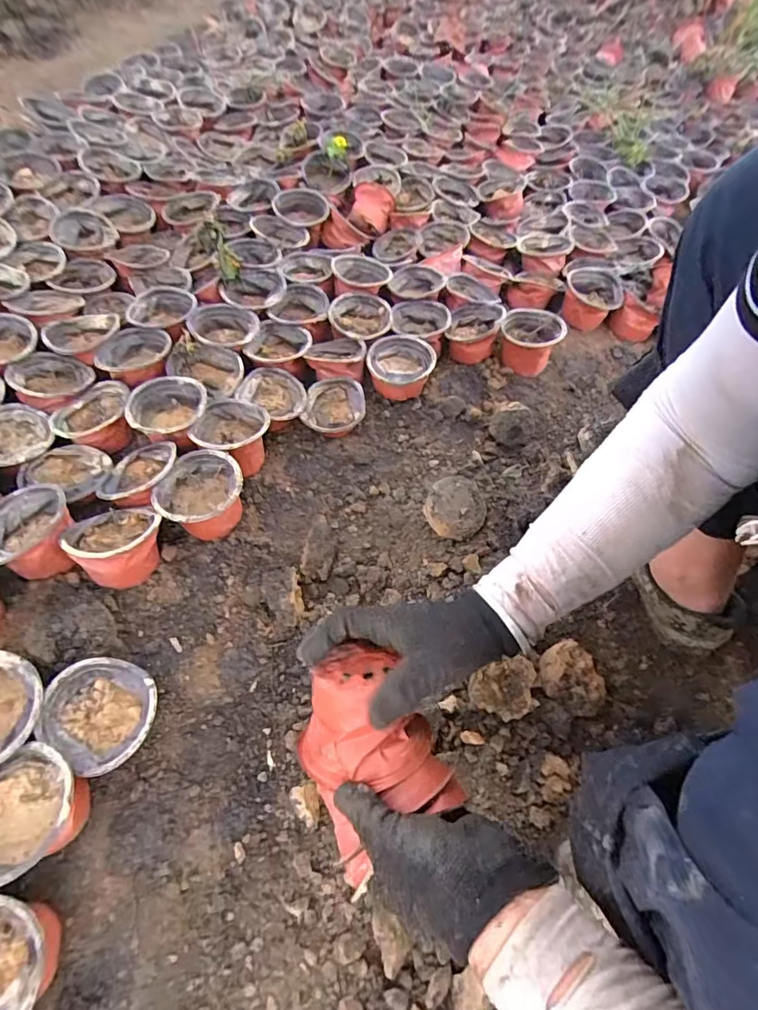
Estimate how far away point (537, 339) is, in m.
0.76
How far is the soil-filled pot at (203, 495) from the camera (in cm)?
59.4
